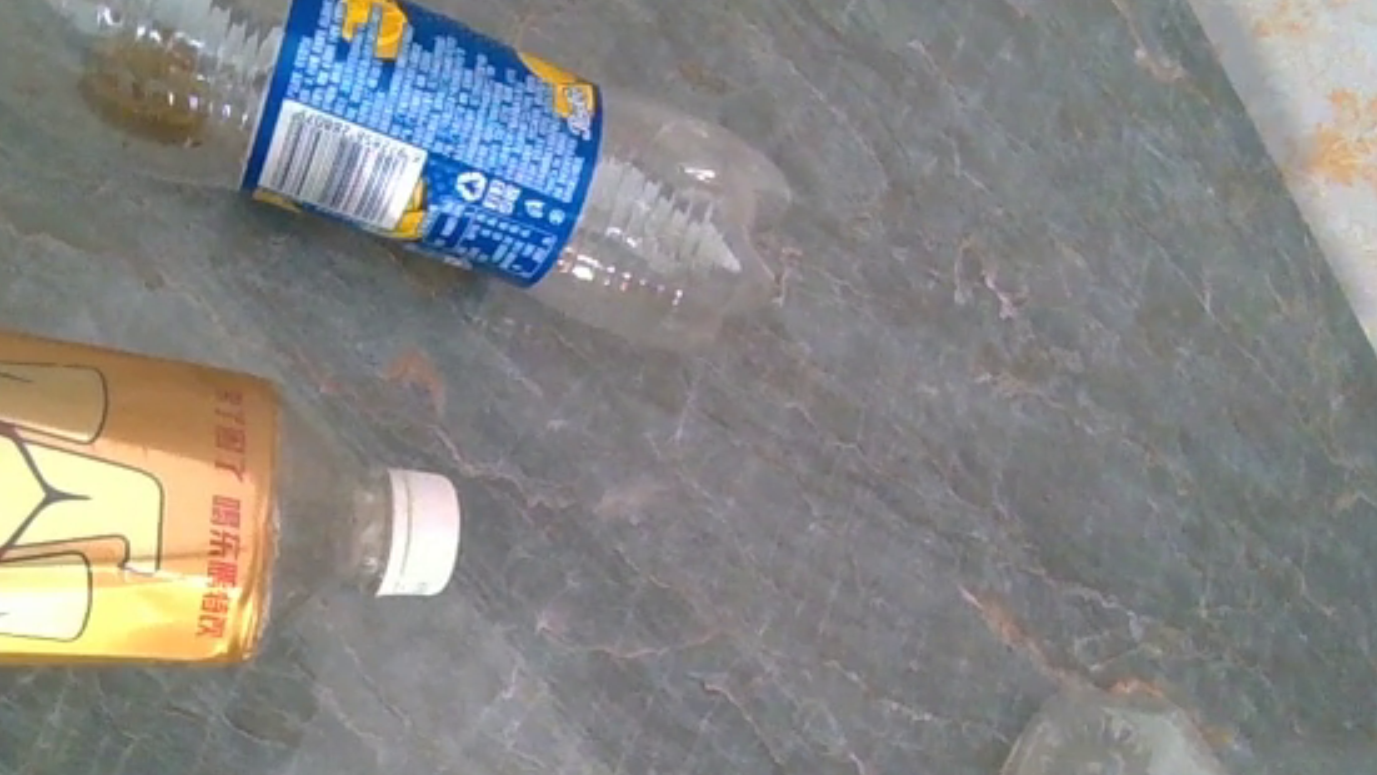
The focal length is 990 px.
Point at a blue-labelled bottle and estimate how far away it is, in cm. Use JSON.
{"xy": [148, 21], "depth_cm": 20.8}
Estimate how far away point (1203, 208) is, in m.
0.46
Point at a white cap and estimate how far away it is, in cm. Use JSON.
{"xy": [428, 521], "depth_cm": 22.7}
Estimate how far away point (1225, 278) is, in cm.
46.2
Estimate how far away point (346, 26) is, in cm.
21.6
